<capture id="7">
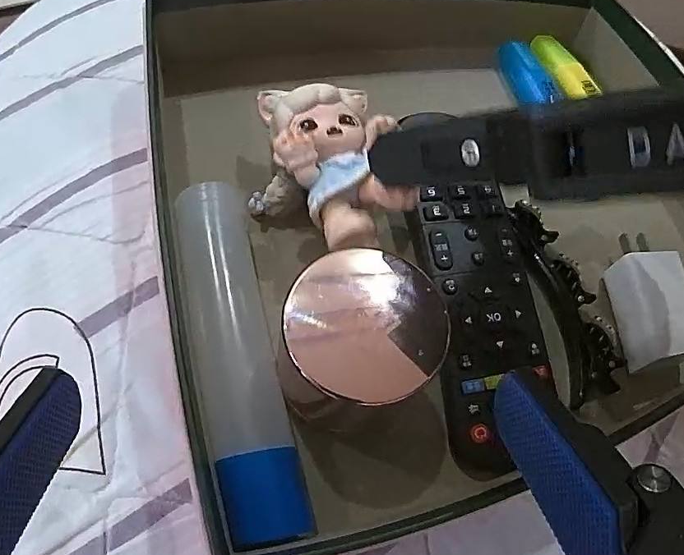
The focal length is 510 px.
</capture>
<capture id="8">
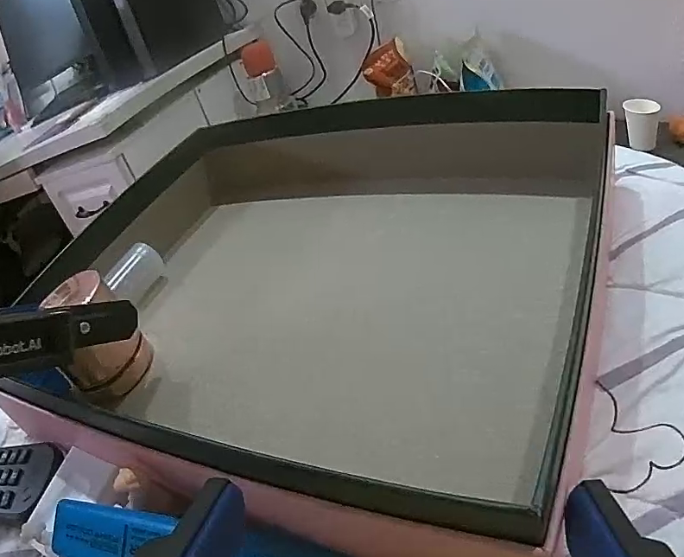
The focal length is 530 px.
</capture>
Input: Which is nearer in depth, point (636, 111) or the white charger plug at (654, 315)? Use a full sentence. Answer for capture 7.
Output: Comparing how far point (636, 111) and the white charger plug at (654, 315) are from the camera, the nearer is point (636, 111).
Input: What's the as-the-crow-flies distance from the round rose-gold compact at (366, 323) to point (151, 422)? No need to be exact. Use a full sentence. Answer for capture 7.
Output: Measured in 3D, the distance from the round rose-gold compact at (366, 323) to point (151, 422) is 3 inches.
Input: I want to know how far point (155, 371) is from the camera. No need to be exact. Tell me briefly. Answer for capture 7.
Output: The camera sees point (155, 371) at a depth of 7 inches.
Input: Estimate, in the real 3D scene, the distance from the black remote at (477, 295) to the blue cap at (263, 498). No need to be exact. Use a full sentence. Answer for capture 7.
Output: In the real scene, the black remote at (477, 295) and the blue cap at (263, 498) are separated by 4 inches, point to point.
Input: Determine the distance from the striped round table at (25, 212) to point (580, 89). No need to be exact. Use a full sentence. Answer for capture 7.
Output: In the real scene, the striped round table at (25, 212) and point (580, 89) are separated by 12 inches, point to point.
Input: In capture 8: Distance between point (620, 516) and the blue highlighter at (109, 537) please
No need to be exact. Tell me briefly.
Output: Point (620, 516) and the blue highlighter at (109, 537) are 6 inches apart.
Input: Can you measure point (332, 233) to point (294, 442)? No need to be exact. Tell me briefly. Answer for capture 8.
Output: Straight-line distance, point (332, 233) to point (294, 442): 6 inches.
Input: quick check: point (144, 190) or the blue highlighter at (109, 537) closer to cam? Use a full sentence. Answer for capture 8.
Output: Between point (144, 190) and the blue highlighter at (109, 537), the one more in the foreground is the blue highlighter at (109, 537).
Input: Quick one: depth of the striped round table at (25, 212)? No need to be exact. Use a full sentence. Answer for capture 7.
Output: Looking through the camera, the striped round table at (25, 212) is about 7 inches away.
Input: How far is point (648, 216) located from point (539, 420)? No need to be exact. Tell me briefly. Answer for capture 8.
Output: The distance of point (648, 216) from point (539, 420) is about 5 inches.
